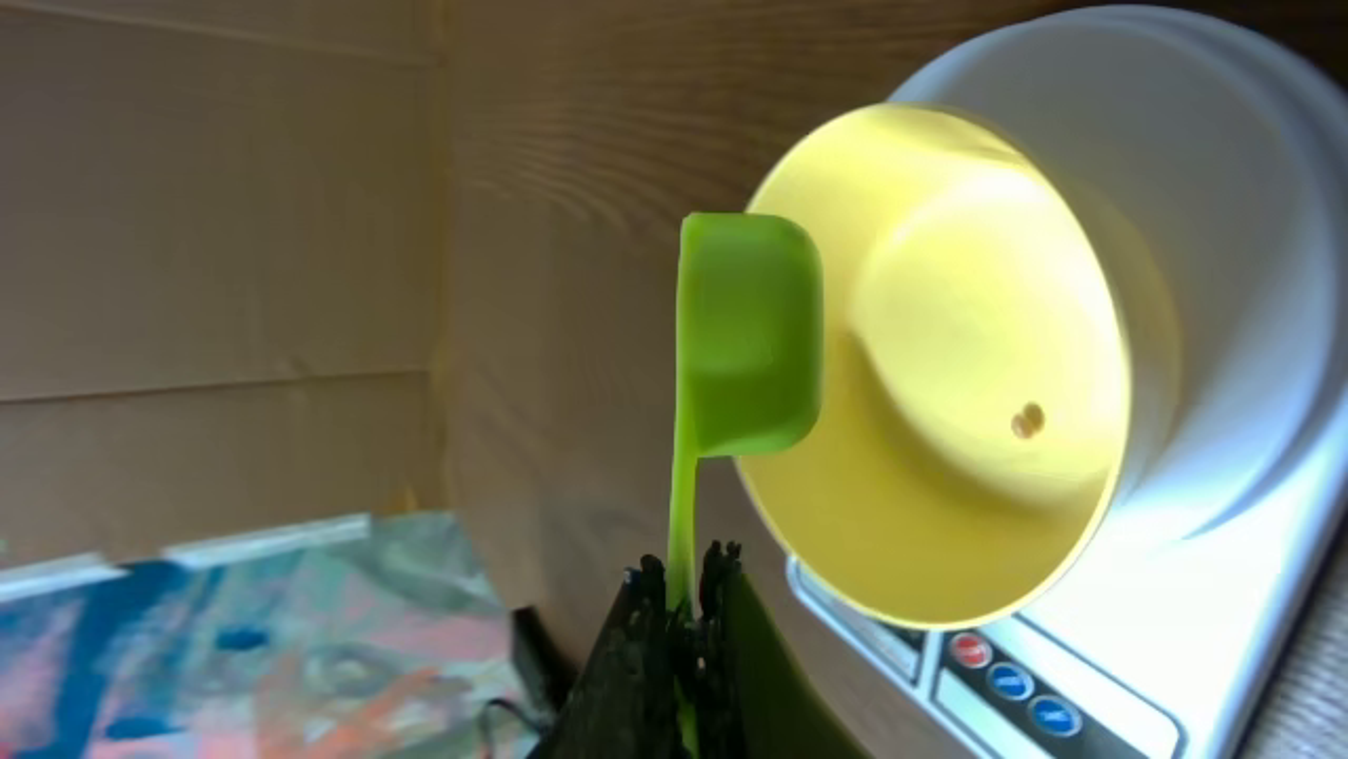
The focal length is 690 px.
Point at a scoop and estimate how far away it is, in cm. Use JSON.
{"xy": [750, 292], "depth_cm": 10.8}
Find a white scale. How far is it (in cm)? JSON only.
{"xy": [1159, 106], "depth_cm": 14.2}
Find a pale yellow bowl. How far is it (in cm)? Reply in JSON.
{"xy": [942, 488], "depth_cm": 18.9}
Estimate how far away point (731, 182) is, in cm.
33.3
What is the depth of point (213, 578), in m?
0.85
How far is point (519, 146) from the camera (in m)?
0.59
